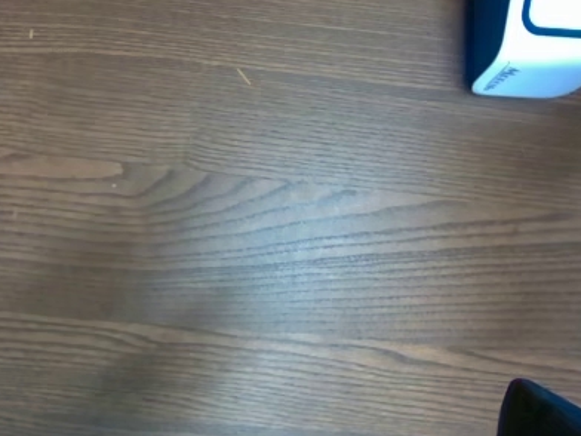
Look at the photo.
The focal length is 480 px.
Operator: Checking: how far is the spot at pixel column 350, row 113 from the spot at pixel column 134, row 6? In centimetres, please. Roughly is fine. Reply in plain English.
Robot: The Euclidean distance from the spot at pixel column 350, row 113 to the spot at pixel column 134, row 6 measures 20 centimetres.
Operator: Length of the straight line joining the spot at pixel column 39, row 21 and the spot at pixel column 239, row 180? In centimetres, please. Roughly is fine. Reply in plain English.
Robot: The distance of the spot at pixel column 39, row 21 from the spot at pixel column 239, row 180 is about 21 centimetres.
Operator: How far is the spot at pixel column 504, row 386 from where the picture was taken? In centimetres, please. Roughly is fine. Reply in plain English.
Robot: In this image, the depth of the spot at pixel column 504, row 386 is roughly 40 centimetres.
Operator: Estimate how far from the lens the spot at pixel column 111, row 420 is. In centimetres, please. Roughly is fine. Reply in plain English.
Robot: Seen from the camera, the spot at pixel column 111, row 420 lies at a depth of 35 centimetres.
